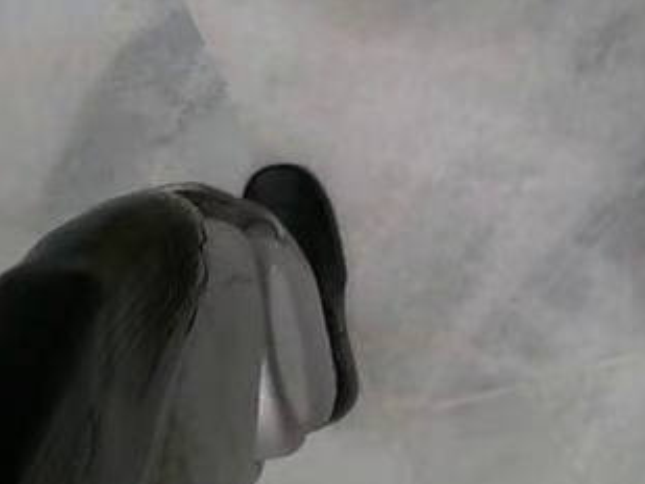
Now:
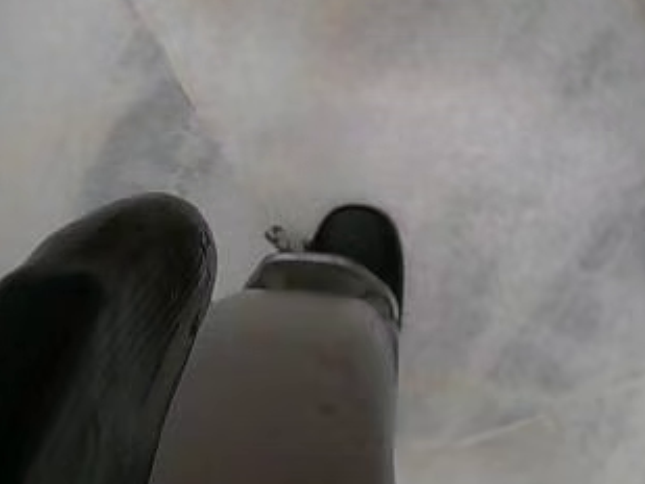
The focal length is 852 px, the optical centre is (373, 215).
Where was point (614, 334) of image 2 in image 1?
[600, 312]
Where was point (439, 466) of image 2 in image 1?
[414, 427]
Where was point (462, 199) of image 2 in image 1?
[465, 163]
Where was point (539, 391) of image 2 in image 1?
[521, 361]
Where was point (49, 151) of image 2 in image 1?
[47, 71]
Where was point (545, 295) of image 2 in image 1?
[537, 266]
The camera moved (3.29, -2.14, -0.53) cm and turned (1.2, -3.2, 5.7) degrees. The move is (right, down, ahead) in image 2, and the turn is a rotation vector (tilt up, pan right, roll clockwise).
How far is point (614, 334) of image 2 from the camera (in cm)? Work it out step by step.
In image 1: (600, 312)
Lens distortion: small
Corrected for the turn = (600, 312) rotated by (-1.2, 3.2, -5.7) degrees = (662, 306)
Shift in x = 662 - 614 = 48 px
Pixels from centre = 662 - 373 = 289 px
Depth = (focal length * move right - pixels from centre * move ahead) / shift = (852 * 3.29 - 289 * (-0.53)) / 48 = (2803.08 - (-153.17)) / 48 = 2956.25 / 48 = 61.6 cm
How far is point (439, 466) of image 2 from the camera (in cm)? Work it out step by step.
In image 1: (414, 427)
Lens distortion: small
Corrected for the turn = (414, 427) rotated by (-1.2, 3.2, -5.7) degrees = (484, 440)
Shift in x = 484 - 439 = 45 px
Pixels from centre = 484 - 373 = 111 px
Depth = (focal length * move right - pixels from centre * move ahead) / shift = (852 * 3.29 - 111 * (-0.53)) / 45 = (2803.08 - (-58.83)) / 45 = 2861.91 / 45 = 63.6 cm
